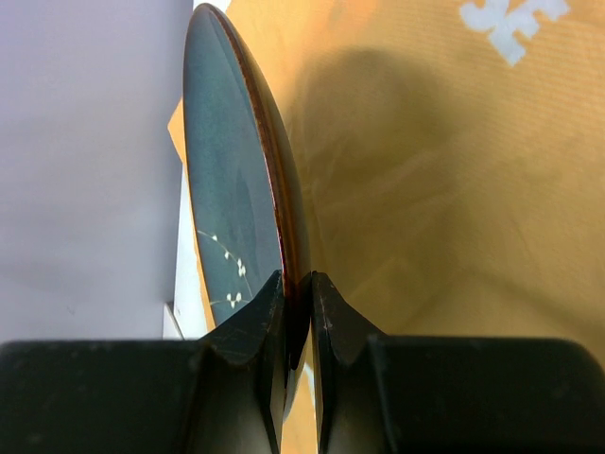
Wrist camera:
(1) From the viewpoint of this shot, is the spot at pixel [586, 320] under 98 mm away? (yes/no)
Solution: no
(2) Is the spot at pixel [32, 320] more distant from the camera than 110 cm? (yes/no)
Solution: no
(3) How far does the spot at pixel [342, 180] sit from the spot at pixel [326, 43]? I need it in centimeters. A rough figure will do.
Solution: Roughly 9 cm.
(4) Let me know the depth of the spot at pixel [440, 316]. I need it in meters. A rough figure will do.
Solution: Looks like 0.18 m.
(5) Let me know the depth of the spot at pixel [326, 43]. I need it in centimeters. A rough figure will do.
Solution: Depth: 25 cm.
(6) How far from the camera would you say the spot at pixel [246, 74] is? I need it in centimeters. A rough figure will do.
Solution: 13 cm or so.
